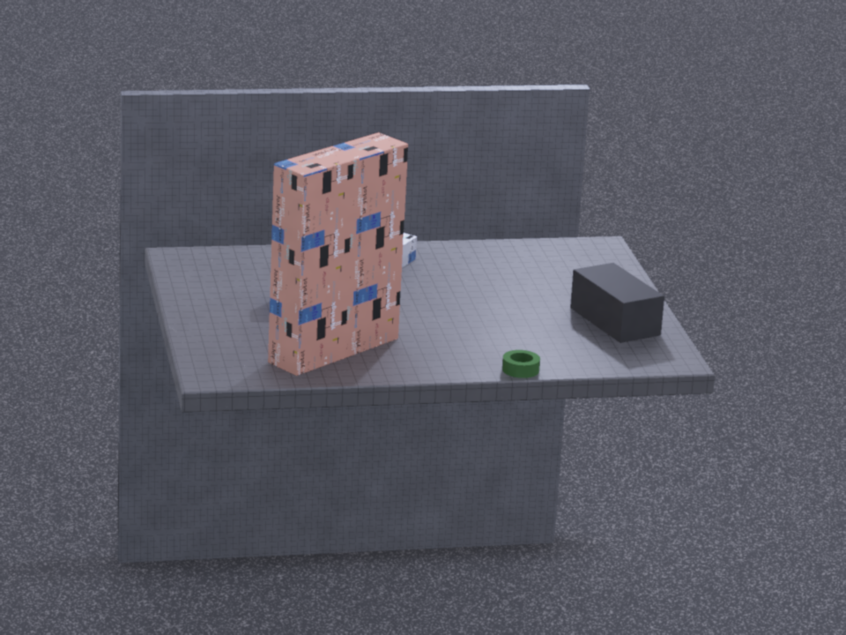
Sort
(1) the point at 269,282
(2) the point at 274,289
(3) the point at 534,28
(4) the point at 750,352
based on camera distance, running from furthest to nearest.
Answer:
(3) the point at 534,28 → (4) the point at 750,352 → (1) the point at 269,282 → (2) the point at 274,289

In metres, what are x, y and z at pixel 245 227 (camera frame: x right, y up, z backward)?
(-0.286, 0.144, -4.446)

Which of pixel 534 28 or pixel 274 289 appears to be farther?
pixel 534 28

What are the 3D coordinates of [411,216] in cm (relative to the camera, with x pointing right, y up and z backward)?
(-1.9, 16.4, -449.2)

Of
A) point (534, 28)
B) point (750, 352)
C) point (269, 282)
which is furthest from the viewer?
point (534, 28)

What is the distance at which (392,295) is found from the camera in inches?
150.08

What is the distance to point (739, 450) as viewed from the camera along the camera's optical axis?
16.950 ft

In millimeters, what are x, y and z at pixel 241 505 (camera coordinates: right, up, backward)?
(-305, -317, -4648)

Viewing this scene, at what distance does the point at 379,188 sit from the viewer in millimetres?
3721

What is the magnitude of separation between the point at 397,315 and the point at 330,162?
0.284 m

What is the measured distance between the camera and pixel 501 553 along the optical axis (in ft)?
15.571

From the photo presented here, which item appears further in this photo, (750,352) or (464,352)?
(750,352)

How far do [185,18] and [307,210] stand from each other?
3892 mm

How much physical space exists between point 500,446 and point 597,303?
2.715 ft

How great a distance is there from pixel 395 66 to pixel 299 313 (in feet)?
11.582

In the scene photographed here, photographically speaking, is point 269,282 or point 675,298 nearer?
point 269,282

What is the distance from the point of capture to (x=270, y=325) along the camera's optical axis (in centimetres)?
373.2

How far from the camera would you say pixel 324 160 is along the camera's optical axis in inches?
144.01

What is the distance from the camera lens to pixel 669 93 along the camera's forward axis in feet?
23.168

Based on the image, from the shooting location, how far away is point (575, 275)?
12.967ft

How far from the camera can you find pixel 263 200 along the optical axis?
4433 millimetres

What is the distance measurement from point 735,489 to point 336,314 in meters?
1.485

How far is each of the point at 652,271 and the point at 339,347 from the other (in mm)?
2279
